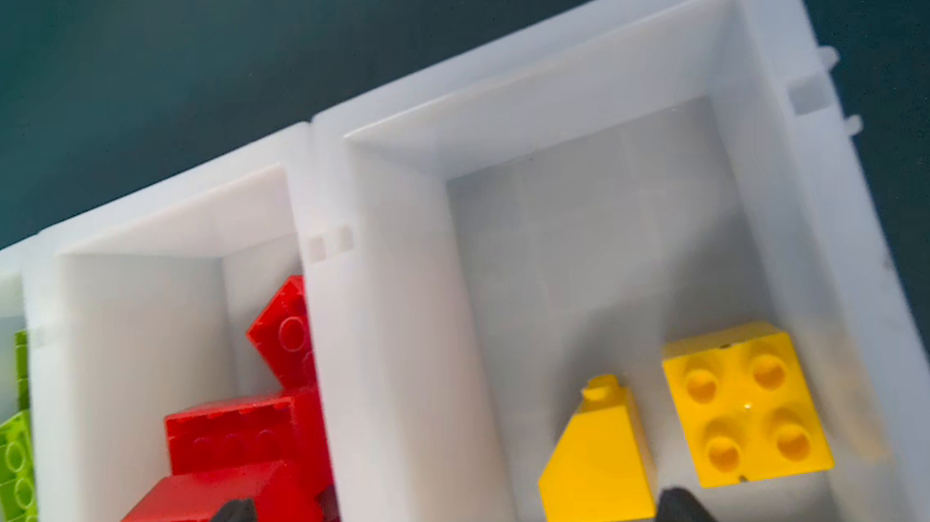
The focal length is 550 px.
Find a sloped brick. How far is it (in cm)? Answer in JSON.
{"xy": [600, 465], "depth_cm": 16.1}
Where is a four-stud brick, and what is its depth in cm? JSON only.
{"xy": [745, 406], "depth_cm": 14.3}
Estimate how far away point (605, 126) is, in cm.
19.7
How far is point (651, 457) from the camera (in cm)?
18.2
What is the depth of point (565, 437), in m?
0.165
